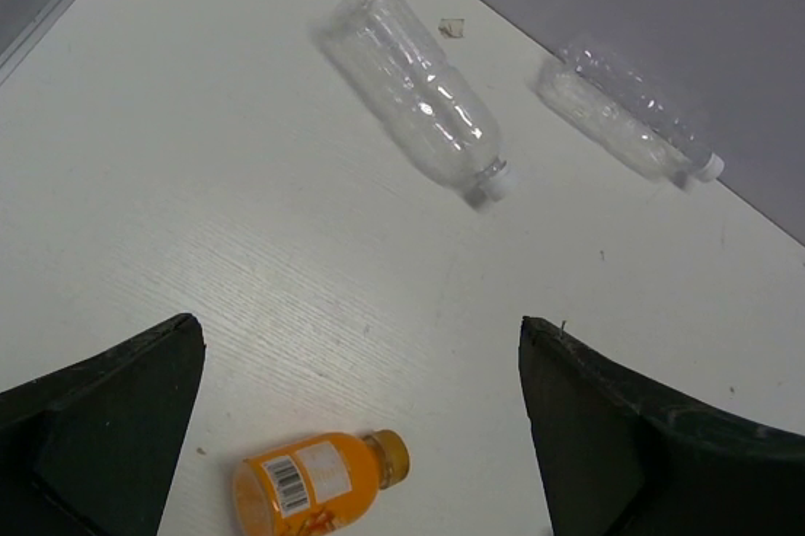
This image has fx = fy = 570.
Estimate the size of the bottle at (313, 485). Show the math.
Physical size ≈ 12.6 cm
Opposite edges: (238, 517), (405, 447)
Size in the image = √((405 - 238)² + (517 - 447)²) = 181 px
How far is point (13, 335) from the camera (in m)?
0.374
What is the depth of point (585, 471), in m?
0.101
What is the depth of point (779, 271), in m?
0.652
